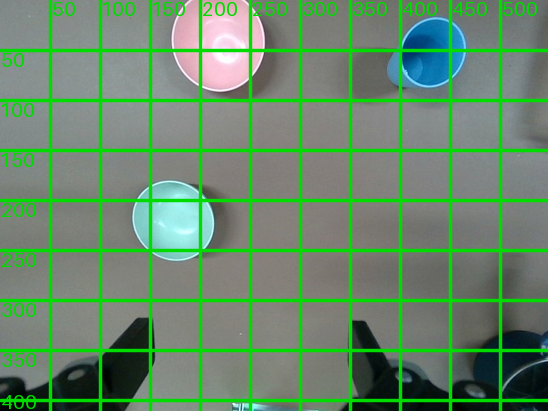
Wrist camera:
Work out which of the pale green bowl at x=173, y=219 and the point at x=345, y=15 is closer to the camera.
I'd say the point at x=345, y=15.
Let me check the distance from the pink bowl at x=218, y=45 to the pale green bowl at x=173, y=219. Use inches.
Looks like 11.8 inches.
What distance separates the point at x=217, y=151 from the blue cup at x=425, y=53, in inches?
Roughly 14.1 inches in a straight line.
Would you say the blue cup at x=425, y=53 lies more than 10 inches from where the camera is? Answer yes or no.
yes
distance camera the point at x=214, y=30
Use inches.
Approximately 19.9 inches.
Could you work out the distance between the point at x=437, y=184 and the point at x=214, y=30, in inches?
I'd say 17.3 inches.
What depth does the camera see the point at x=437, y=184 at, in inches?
21.9 inches from the camera.
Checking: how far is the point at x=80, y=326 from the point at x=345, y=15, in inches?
Best guess: 29.1 inches.
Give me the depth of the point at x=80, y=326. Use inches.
About 25.6 inches.
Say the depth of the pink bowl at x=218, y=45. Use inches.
The depth is 20.2 inches.
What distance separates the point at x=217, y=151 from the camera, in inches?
Maybe 22.1 inches.
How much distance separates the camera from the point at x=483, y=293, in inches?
Roughly 23.4 inches.
